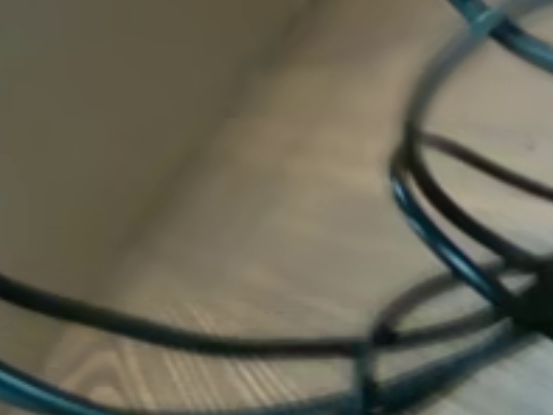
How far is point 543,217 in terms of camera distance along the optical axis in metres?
0.398

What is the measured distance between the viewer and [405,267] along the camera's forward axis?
1.521 ft

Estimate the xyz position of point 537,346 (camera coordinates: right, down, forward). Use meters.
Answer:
(0.101, 0.054, 0.348)

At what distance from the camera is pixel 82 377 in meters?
0.788

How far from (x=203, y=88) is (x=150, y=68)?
5.8 centimetres

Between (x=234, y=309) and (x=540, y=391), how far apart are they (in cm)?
30.7

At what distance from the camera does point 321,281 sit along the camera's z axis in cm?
53.1

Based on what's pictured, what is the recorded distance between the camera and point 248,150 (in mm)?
807

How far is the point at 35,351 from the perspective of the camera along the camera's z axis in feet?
3.024

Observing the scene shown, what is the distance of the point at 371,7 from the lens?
0.780m

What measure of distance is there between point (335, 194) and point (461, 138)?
116mm

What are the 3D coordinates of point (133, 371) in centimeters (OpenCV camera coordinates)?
(-11.0, 12.7, 69.8)

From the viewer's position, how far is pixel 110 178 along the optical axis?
3.051 ft

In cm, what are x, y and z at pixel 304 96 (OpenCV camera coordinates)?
(2.4, -9.2, 77.1)

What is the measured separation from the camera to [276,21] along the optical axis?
96.7 cm

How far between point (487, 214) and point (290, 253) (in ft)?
0.615

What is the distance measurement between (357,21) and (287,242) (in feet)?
0.852
